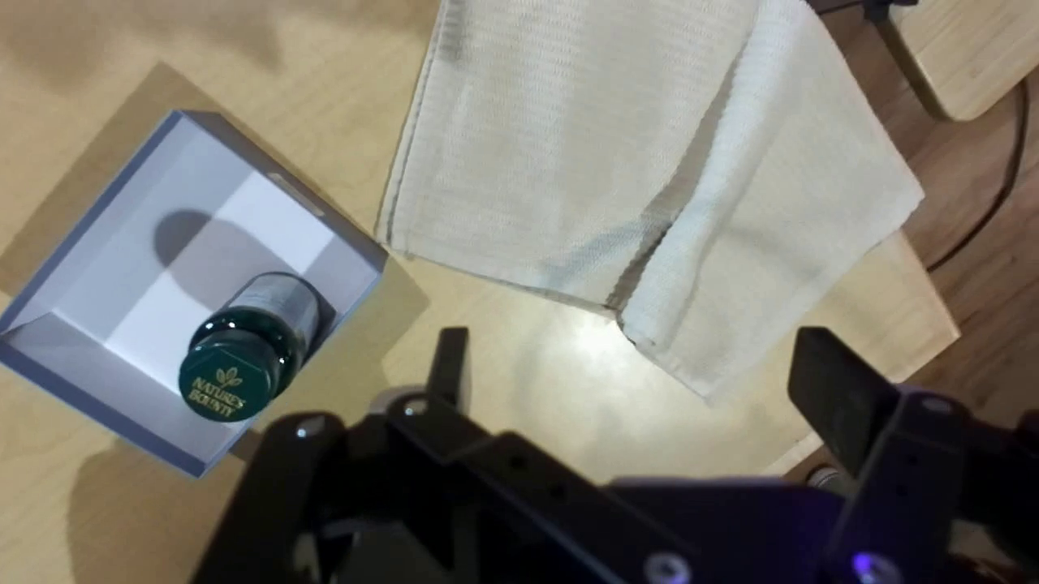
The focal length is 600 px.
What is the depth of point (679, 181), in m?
0.37
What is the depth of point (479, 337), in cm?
38.9
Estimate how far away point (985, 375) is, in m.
1.50
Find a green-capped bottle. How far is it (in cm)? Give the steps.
Location: (254, 339)
Endpoints: (216, 312), (288, 384)
Size in pixels = sqrt((288 - 216)^2 + (384 - 312)^2) = 102 px
True size: about 4.6 cm
Distance = focal length * true size / size in pixels = 600 * 4.6 / 102 = 27.1 cm
